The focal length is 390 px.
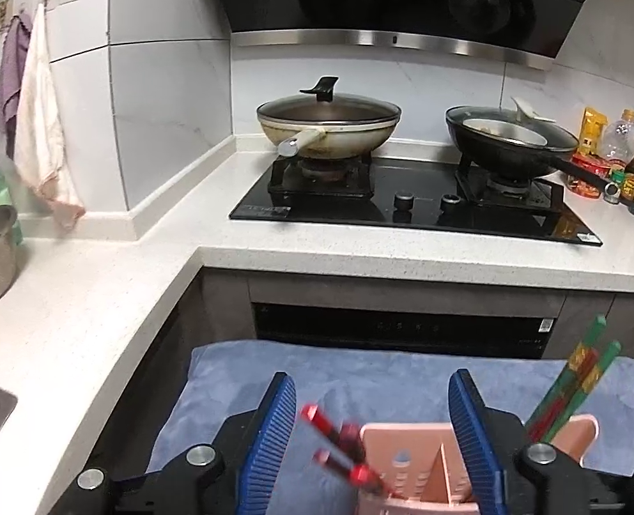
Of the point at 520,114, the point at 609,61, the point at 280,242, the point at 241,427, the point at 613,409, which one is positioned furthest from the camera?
the point at 609,61

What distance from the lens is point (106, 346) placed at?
1.448 feet

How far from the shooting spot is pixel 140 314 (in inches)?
19.64

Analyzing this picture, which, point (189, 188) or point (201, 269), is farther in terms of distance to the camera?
point (189, 188)

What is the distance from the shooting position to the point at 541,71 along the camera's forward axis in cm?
91.0

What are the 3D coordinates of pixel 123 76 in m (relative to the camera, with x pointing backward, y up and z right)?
(-0.571, 0.310, -0.343)

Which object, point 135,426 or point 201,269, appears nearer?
point 135,426

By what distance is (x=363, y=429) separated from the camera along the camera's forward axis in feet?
0.826

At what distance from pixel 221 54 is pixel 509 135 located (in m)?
0.789

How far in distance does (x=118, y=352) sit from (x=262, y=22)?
0.863 meters

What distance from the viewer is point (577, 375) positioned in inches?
8.18

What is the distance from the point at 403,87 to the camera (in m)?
1.012

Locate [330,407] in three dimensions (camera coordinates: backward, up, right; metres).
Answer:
(-0.435, -0.174, 0.013)

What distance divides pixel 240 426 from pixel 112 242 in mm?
695

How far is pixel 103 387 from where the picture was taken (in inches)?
15.37

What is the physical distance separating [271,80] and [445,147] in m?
0.538

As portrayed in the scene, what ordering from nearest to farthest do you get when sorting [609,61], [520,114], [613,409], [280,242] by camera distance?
1. [613,409]
2. [280,242]
3. [520,114]
4. [609,61]

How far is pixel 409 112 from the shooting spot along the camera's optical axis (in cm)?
104.6

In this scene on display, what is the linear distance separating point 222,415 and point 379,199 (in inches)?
21.45

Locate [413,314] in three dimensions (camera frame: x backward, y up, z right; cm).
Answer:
(-69.1, -10.3, 17.3)

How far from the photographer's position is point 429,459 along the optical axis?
0.266 m

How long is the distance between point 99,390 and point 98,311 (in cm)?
15.3
